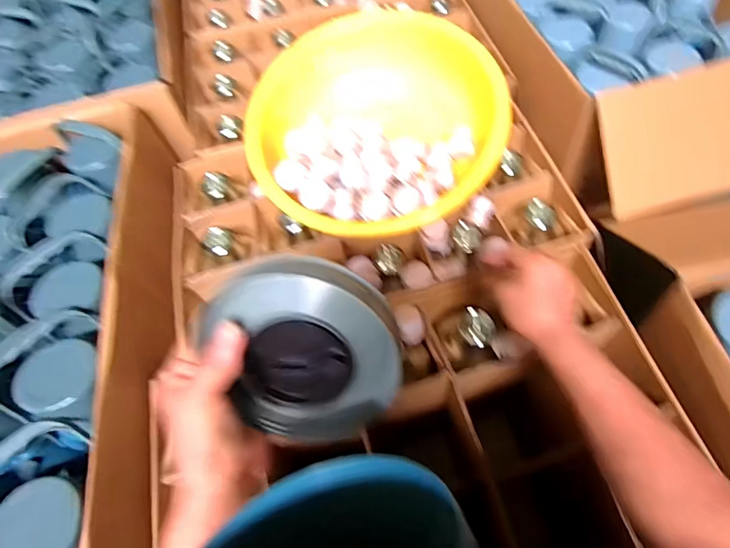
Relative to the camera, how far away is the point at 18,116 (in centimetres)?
84.5

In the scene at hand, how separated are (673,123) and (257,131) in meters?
0.777

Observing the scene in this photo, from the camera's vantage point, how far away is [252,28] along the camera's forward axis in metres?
0.974

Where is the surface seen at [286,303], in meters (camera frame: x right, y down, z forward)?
(-0.051, 0.019, 0.303)

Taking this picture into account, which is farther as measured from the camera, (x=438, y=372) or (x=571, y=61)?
(x=571, y=61)

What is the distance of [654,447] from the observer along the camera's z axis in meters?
0.301

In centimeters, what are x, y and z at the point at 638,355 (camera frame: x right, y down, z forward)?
(34.2, 10.2, 52.6)

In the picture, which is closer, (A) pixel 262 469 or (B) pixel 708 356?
(A) pixel 262 469

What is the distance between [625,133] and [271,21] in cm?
79.3

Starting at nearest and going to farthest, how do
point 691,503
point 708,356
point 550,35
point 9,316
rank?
point 691,503
point 708,356
point 9,316
point 550,35

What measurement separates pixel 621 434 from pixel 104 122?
31.68 inches

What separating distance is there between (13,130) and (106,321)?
0.498 m

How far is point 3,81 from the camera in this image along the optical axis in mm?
883

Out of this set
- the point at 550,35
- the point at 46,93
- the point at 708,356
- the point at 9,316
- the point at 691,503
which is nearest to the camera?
the point at 691,503

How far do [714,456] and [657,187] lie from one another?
0.628 metres

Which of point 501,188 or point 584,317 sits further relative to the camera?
point 501,188

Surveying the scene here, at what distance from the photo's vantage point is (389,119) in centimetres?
69.2

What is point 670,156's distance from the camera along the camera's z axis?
845 millimetres

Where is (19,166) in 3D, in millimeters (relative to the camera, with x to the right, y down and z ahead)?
(-517, -162, 725)

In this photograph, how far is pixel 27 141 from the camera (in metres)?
0.824

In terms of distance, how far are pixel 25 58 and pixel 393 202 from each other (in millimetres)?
827

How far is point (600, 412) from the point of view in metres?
0.333

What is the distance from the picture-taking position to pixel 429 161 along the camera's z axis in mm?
649
